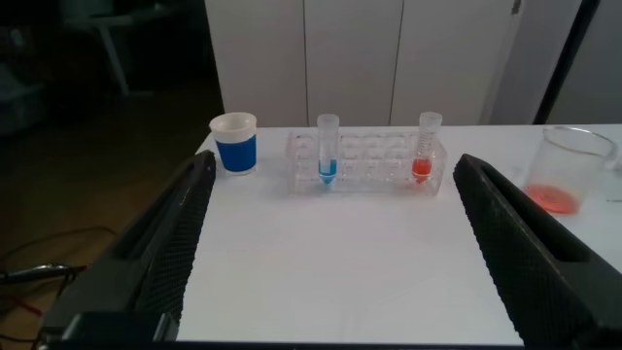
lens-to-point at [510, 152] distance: 589 mm.
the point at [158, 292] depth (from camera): 75 mm.
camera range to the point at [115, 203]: 1741 mm.
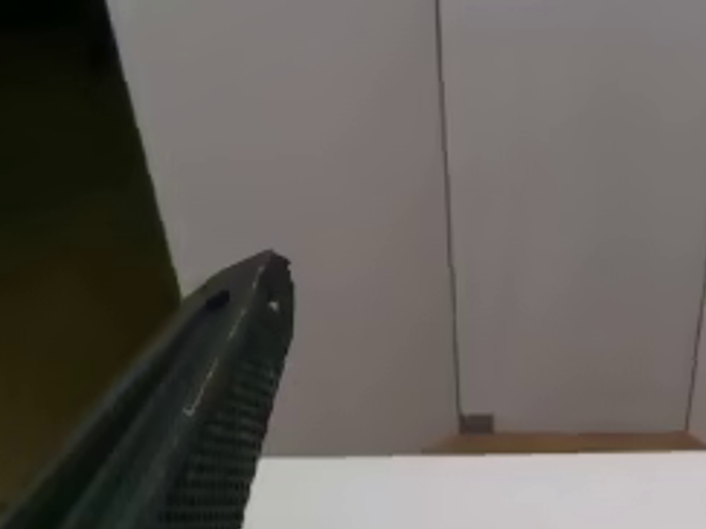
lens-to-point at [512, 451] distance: 1604 mm.
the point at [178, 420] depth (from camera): 94 mm.
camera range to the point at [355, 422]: 1522 mm.
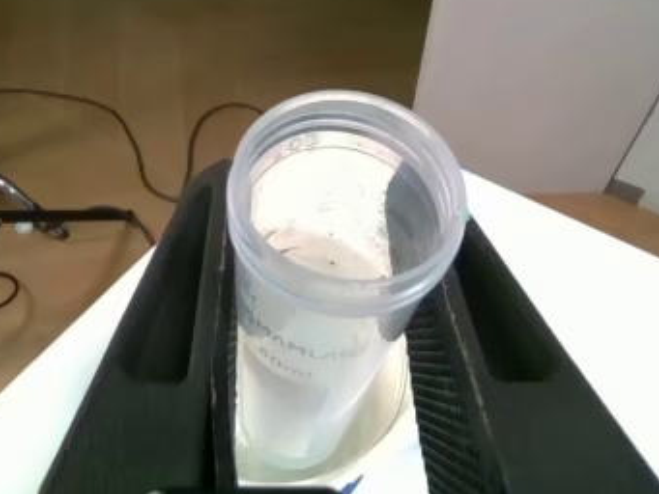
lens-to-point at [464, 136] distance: 1141 mm.
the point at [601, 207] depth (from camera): 1253 mm.
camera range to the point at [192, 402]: 75 mm.
